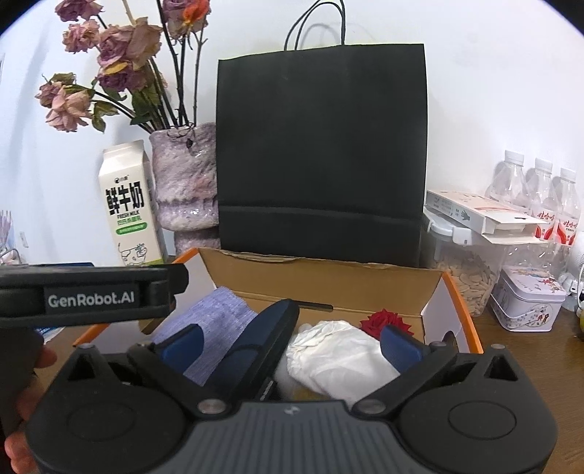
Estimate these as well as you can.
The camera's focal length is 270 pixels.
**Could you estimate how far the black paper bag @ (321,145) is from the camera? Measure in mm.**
272 millimeters

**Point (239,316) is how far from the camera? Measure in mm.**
284 millimeters

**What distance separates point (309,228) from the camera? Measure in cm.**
31.6 centimeters

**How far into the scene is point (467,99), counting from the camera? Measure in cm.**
27.7 centimeters

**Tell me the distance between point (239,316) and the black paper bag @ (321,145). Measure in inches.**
8.0 inches

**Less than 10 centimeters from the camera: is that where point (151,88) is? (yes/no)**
No

